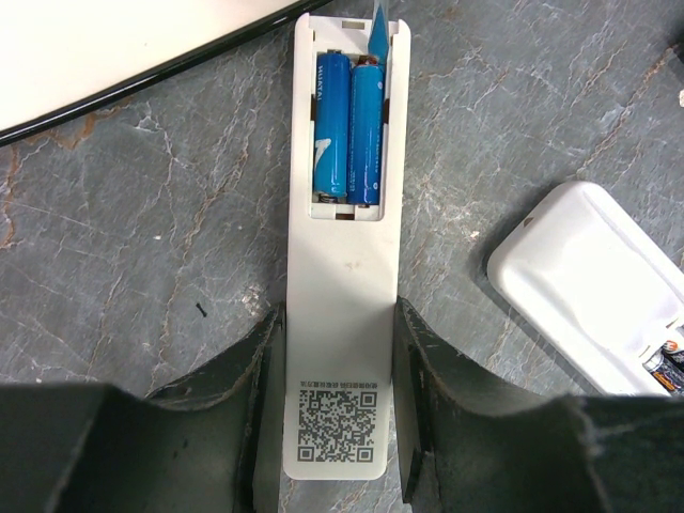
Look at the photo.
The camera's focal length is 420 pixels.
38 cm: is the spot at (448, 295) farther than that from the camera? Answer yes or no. no
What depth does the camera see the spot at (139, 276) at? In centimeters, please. About 14.9 cm.
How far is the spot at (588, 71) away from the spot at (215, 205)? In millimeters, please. About 142 mm apart.
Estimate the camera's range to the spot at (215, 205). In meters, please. Depth: 0.147 m.
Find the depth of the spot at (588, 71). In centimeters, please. Its depth is about 14.9 cm.
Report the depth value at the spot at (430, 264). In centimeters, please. It's about 15.4 cm away.
